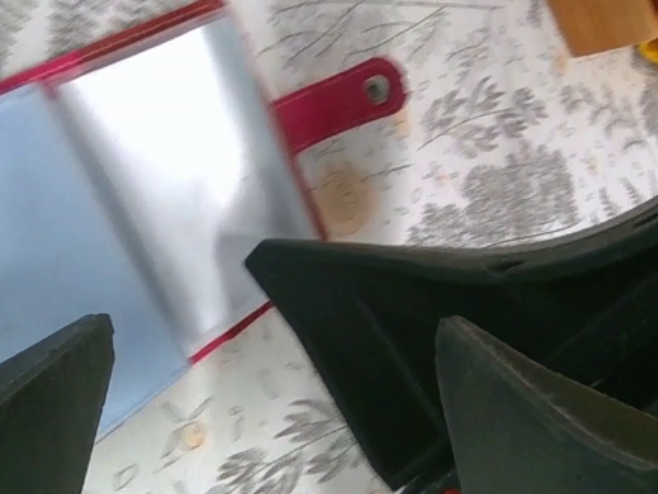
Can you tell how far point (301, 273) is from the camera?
0.19 m
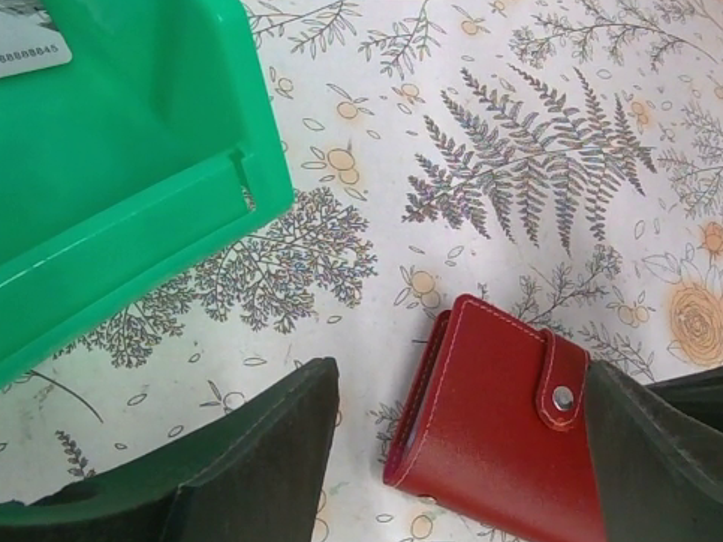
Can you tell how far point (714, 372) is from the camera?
0.21 m
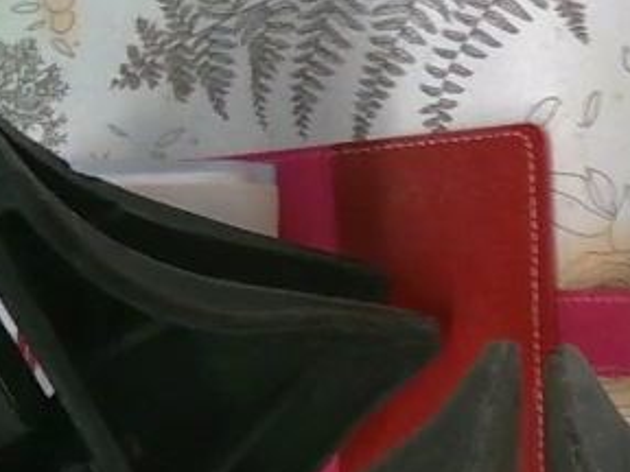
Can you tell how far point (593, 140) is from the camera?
0.23 m
